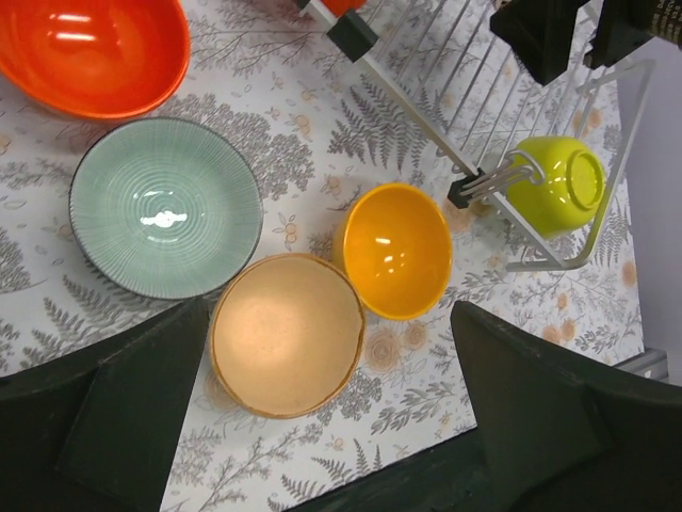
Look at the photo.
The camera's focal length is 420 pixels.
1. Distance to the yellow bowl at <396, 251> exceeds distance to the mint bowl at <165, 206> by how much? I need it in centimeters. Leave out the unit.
9.0
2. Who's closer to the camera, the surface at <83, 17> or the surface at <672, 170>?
surface at <83, 17>
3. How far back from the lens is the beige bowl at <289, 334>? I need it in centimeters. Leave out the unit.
33.7
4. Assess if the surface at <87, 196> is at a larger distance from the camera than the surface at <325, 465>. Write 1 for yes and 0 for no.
0
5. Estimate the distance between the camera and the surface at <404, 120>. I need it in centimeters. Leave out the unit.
42.1
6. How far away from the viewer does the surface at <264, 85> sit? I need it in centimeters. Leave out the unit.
34.9
